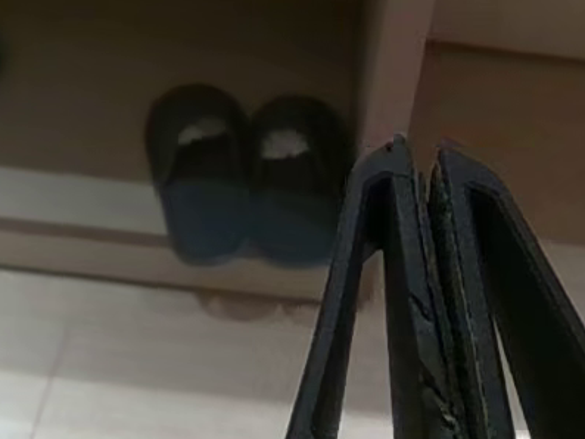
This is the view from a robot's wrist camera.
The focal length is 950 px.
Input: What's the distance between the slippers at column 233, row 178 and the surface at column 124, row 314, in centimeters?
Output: About 17 cm
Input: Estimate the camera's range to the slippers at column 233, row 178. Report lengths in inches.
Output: About 38 in
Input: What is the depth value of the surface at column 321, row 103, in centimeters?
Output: About 108 cm
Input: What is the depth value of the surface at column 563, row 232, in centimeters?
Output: About 110 cm
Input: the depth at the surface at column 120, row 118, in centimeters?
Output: About 107 cm
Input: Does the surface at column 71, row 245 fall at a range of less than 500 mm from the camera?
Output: No
